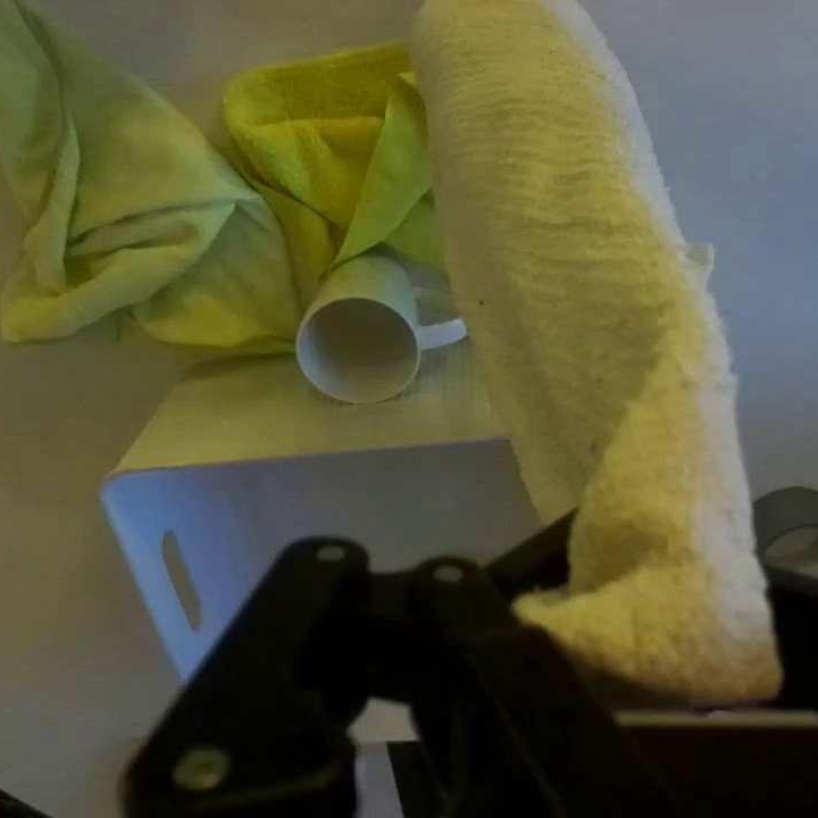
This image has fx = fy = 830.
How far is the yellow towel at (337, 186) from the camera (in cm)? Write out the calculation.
Actual size ≈ 13.1 cm
Edge pixels: (314, 59), (350, 258)
Size in the image = √((350 − 314)² + (258 − 59)²) = 202 px
Distance = focal length × actual size / size in the image = 830 × 13.1 / 202 = 53.8 cm
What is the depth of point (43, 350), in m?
0.675
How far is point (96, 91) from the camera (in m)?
0.552
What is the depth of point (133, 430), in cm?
71.4
